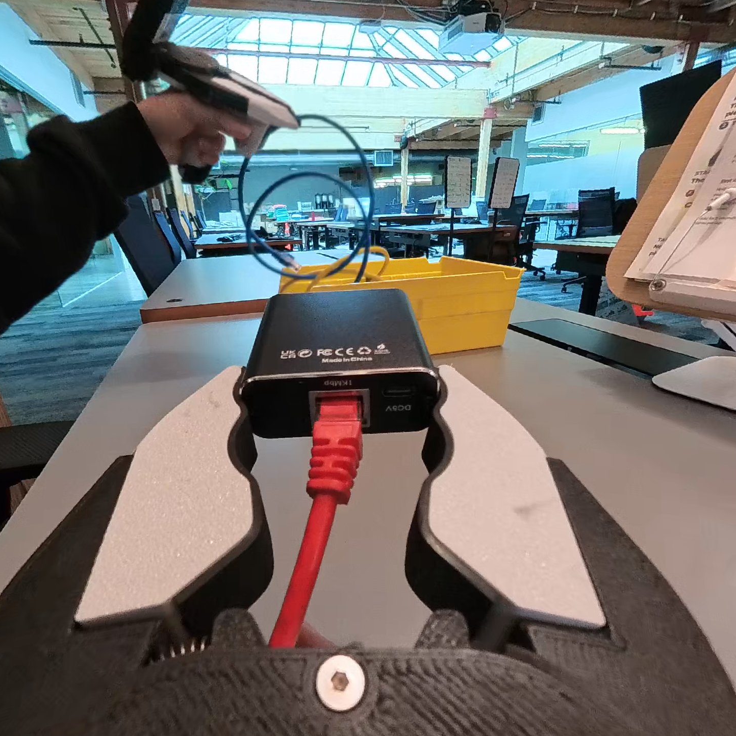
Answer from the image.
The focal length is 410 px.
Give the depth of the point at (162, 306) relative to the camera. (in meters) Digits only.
0.776

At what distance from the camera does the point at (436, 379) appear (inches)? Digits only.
4.3

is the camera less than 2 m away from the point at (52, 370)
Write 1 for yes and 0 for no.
0

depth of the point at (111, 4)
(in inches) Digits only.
161.1

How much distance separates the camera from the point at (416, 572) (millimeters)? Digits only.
76

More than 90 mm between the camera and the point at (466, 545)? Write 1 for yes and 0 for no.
0

